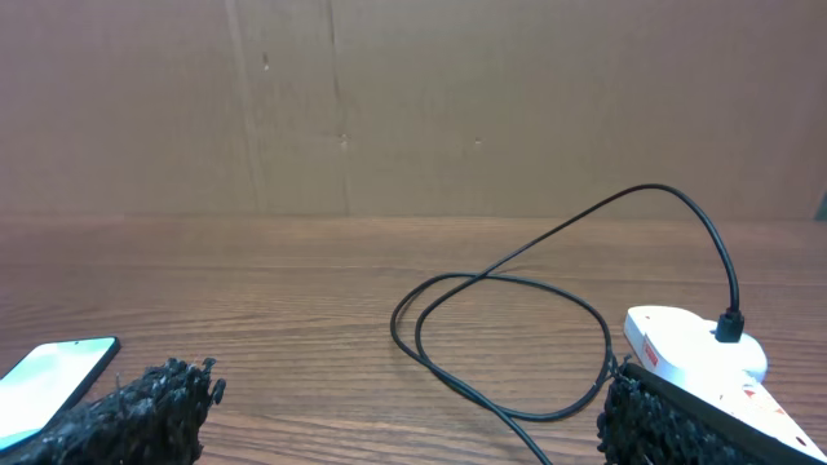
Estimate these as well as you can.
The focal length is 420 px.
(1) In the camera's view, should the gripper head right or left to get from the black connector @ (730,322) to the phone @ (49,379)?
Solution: left
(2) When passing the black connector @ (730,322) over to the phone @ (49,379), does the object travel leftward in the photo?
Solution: yes
